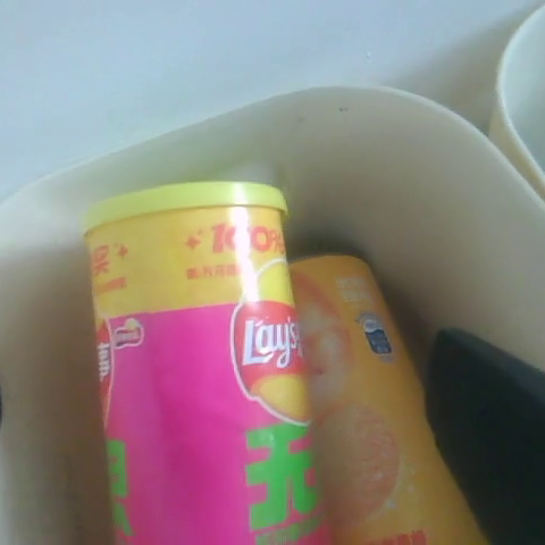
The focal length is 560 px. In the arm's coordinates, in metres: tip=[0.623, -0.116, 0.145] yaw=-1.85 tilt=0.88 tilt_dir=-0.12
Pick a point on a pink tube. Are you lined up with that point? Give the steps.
Pink tube: at (183, 455)
Spot straight below the gripper: (246, 431)
Error right in the image ≈ -0.017 m
Error up in the image ≈ -0.007 m
Image right, in the arm's axes = (cos(yaw), sin(yaw)) = (cos(-1.85), sin(-1.85)) = (-0.276, -0.961)
Image up, in the arm's axes = (-sin(yaw), cos(yaw)) = (0.961, -0.276)
Move = error right * image right + error up * image up = -0.017 * (-0.276, -0.961) + (-0.007) * (0.961, -0.276) = (-0.002, 0.018) m
Goal = tip + move = (0.623, -0.116) + (-0.002, 0.018) = (0.621, -0.098) m
Length of the move = sqrt((-0.002)^2 + 0.018^2) = 0.018 m
Lined up (within 0.02 m)? 0.018 < 0.02, so yes
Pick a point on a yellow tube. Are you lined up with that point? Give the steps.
Yellow tube: at (363, 432)
Spot straight below the gripper: (246, 431)
Error right in the image ≈ 0.035 m
Error up in the image ≈ 0.009 m
Image right, in the arm's axes = (cos(yaw), sin(yaw)) = (cos(-1.85), sin(-1.85)) = (-0.276, -0.961)
Image up, in the arm's axes = (-sin(yaw), cos(yaw)) = (0.961, -0.276)
Move = error right * image right + error up * image up = 0.035 * (-0.276, -0.961) + 0.009 * (0.961, -0.276) = (-0.001, -0.036) m
Goal = tip + move = (0.623, -0.116) + (-0.001, -0.036) = (0.622, -0.152) m
Length of the move = sqrt((-0.001)^2 + (-0.036)^2) = 0.036 m
Lined up (within 0.02 m)? 0.036 >= 0.02, so no
